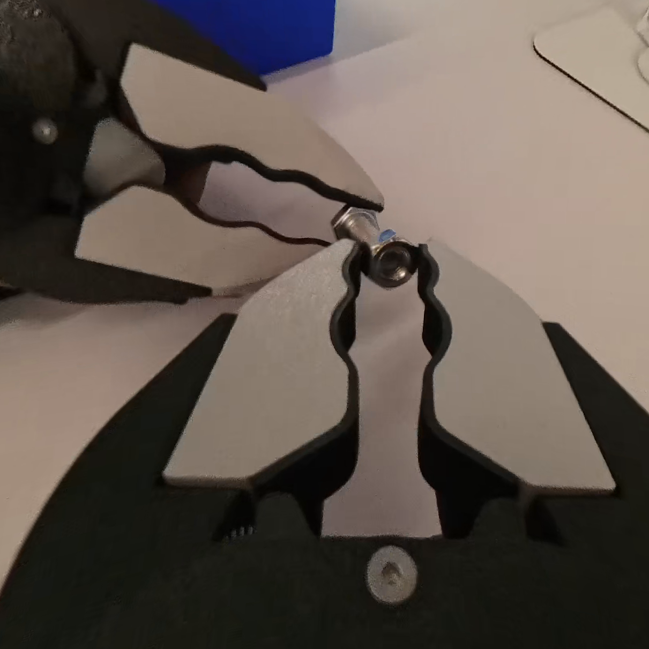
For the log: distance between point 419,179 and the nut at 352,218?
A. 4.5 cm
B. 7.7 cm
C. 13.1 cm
C. 13.1 cm
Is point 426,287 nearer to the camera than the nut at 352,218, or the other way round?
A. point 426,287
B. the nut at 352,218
A. point 426,287
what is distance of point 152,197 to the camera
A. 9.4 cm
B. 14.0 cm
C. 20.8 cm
B. 14.0 cm
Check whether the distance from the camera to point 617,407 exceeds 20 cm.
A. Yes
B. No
B. No
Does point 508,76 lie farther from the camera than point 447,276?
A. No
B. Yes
B. Yes
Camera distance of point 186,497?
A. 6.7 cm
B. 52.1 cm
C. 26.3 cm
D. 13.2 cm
A. 6.7 cm
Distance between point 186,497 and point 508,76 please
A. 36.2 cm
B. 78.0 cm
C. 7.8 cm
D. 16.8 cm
A. 36.2 cm
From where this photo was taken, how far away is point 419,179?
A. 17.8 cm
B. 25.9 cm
B. 25.9 cm
